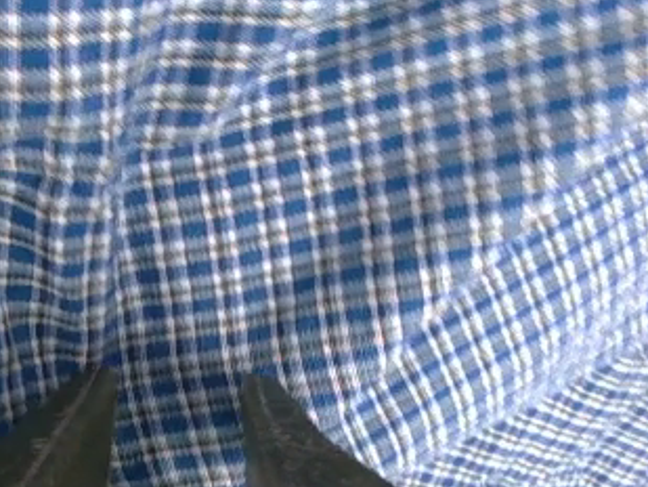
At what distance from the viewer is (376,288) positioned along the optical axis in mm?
171

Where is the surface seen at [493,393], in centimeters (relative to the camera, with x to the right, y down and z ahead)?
(3.9, 3.5, 19.8)

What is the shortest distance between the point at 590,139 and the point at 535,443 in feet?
0.431

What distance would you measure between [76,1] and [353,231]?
72 millimetres

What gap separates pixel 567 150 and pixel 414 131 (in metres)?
0.032

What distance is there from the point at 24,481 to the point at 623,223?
15.3 centimetres

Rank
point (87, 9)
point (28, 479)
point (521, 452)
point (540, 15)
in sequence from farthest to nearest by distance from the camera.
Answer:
point (521, 452) → point (540, 15) → point (87, 9) → point (28, 479)

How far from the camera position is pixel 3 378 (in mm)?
147

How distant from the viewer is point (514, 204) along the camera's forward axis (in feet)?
0.574

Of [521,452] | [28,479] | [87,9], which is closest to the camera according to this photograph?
[28,479]

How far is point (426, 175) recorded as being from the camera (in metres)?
0.170

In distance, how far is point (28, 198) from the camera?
0.452ft

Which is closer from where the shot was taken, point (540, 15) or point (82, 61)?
point (82, 61)

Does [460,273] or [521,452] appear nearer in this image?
[460,273]

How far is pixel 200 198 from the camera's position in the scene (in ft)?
0.515

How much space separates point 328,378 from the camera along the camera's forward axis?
0.172 m

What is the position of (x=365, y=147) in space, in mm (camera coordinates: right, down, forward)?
(8, -19, 167)

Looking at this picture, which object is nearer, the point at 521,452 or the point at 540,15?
the point at 540,15

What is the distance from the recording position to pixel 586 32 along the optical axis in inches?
6.68

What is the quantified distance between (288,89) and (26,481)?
3.55 inches

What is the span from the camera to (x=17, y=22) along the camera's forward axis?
0.122 m

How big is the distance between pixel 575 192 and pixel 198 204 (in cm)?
8.4

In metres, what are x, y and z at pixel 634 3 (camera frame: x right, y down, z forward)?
(0.059, -0.046, 0.170)
